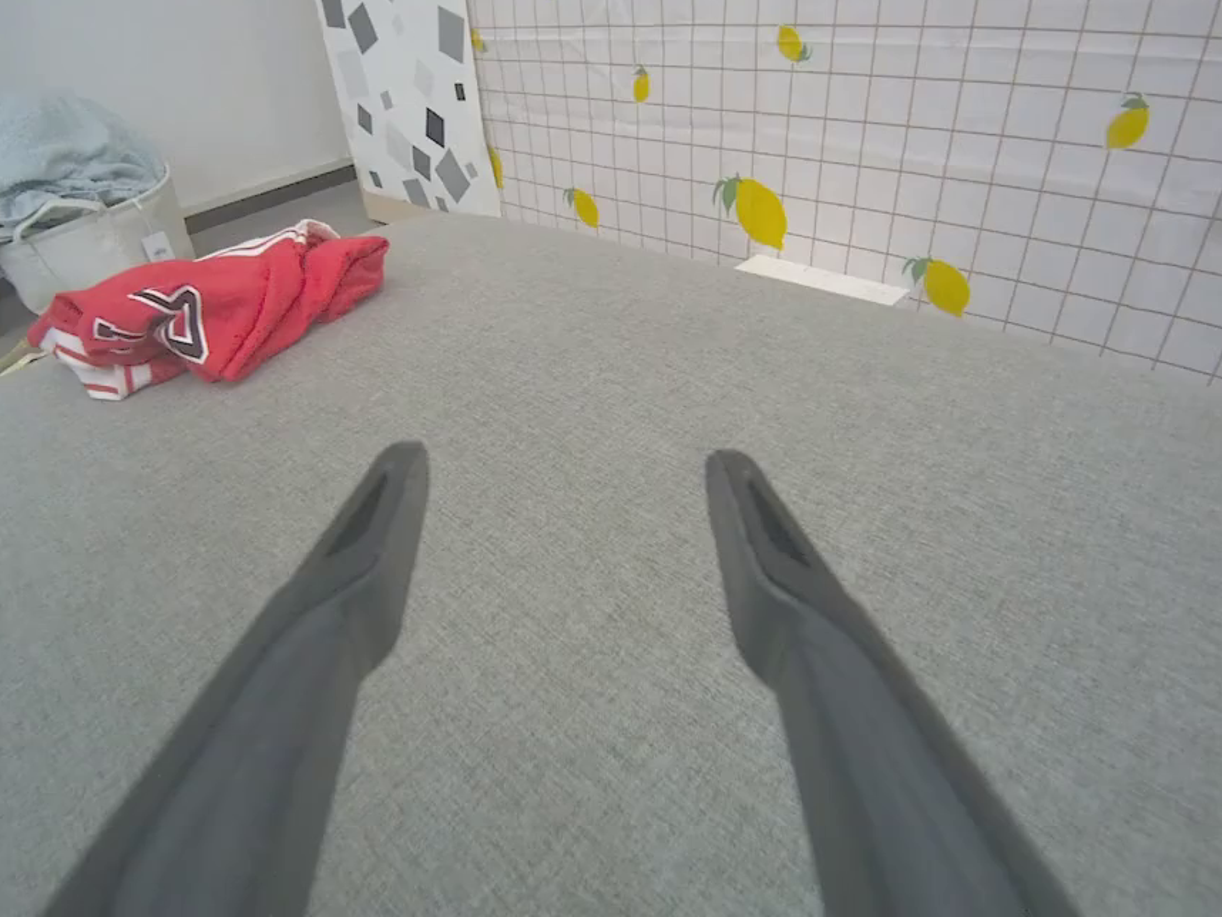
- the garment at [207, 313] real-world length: 19.4 cm.
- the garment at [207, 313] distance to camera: 37.3 cm.
